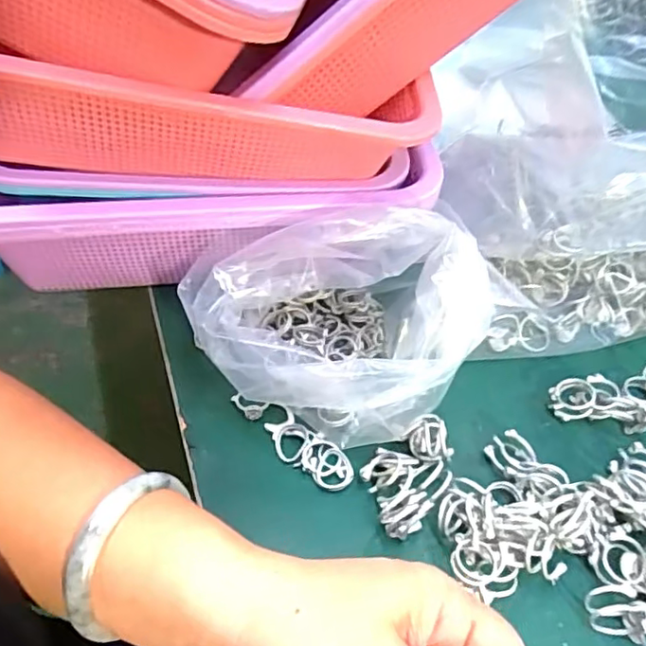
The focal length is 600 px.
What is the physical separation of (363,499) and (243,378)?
3.70 inches

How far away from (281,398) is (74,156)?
176 mm

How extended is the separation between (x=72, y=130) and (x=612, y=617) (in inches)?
14.54

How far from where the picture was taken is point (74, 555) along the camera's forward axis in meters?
0.215

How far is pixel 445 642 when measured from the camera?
0.208 meters

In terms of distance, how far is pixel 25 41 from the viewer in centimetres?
29.3

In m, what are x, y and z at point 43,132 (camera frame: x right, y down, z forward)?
(-0.145, -0.098, 0.320)

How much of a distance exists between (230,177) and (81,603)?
9.45 inches

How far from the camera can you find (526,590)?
0.302 meters

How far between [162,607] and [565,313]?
329 mm

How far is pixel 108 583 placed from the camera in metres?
0.216

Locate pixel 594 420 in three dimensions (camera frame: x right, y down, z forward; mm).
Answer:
(169, 61, 373)

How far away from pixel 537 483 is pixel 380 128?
0.684 ft

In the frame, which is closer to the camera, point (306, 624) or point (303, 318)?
point (306, 624)

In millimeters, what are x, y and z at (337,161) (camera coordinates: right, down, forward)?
(9, -94, 362)

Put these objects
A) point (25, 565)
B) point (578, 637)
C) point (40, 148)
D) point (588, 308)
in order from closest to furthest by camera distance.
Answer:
point (25, 565)
point (578, 637)
point (40, 148)
point (588, 308)

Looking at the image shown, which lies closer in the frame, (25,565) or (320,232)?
(25,565)

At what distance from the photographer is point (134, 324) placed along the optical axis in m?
1.351

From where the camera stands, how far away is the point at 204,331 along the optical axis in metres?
0.327

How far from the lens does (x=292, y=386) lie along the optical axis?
1.046 ft

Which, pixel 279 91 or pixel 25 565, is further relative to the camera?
pixel 279 91

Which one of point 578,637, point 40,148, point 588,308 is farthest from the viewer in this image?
point 588,308

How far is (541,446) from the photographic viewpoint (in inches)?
14.44
